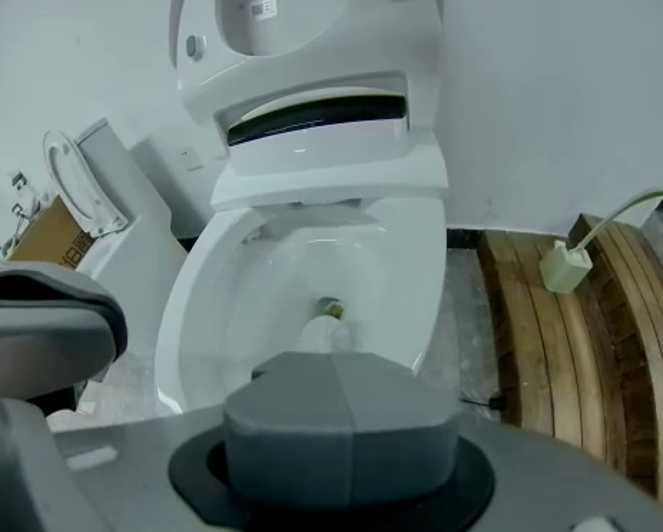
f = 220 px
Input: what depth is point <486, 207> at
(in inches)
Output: Roughly 22.1 inches.
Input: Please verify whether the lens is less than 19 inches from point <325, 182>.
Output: Yes.
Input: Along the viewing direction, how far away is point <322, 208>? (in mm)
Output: Roughly 395 millimeters.
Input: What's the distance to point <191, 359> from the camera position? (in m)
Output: Roughly 0.227 meters.
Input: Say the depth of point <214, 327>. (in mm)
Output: Roughly 303 millimeters.
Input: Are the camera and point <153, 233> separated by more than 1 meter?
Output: No.
